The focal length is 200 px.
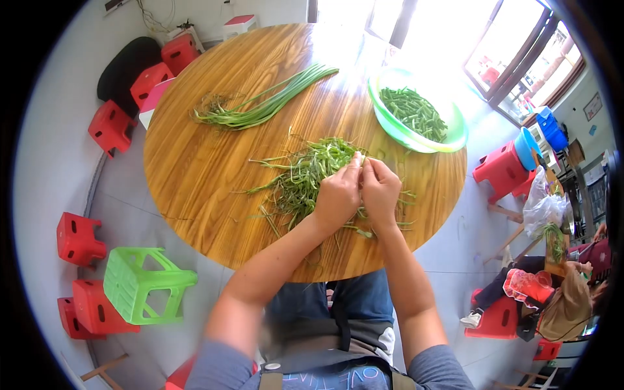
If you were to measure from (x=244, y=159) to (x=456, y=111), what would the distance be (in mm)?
589

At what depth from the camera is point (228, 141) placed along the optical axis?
42.3 cm

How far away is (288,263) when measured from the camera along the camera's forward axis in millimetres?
299

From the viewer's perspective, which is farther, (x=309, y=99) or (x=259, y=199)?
(x=309, y=99)

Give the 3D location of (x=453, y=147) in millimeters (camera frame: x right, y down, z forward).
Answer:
(315, -125, 372)

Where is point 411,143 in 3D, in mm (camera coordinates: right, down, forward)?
(220, -135, 419)

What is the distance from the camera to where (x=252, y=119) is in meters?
0.439

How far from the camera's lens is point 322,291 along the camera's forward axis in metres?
0.544

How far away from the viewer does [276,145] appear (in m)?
0.430

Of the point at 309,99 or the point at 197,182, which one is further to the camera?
the point at 309,99

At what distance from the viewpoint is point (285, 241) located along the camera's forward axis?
294 mm

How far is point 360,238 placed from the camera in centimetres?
37.9

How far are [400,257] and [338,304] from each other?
31.8 cm

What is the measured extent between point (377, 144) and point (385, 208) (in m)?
0.226

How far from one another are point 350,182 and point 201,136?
390mm

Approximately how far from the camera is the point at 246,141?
0.428 metres

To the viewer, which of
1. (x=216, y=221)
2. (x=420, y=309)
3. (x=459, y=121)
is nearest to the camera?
(x=420, y=309)

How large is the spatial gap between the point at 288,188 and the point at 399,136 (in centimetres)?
28.6

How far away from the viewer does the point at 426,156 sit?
463 millimetres

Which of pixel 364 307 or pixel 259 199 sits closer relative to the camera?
pixel 259 199

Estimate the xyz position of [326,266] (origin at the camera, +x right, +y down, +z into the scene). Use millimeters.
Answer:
(16, 123, 359)

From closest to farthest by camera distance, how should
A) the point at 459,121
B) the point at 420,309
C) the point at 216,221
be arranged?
1. the point at 420,309
2. the point at 216,221
3. the point at 459,121

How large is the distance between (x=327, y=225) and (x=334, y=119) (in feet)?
0.978
